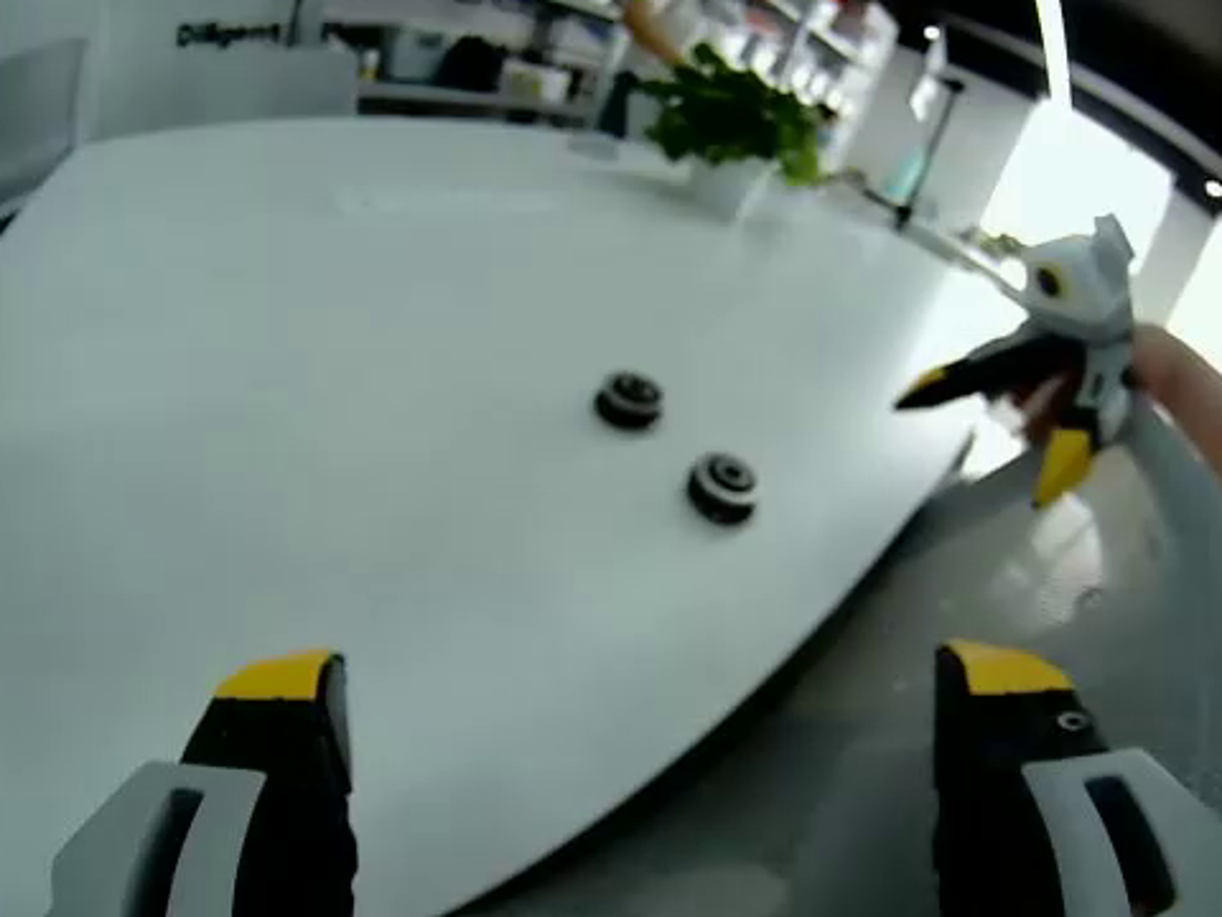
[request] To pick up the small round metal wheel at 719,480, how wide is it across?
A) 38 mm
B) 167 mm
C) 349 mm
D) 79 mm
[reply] A)
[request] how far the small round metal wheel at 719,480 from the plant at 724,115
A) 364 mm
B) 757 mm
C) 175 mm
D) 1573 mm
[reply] B)
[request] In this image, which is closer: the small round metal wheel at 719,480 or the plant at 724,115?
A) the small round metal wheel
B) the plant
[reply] A)
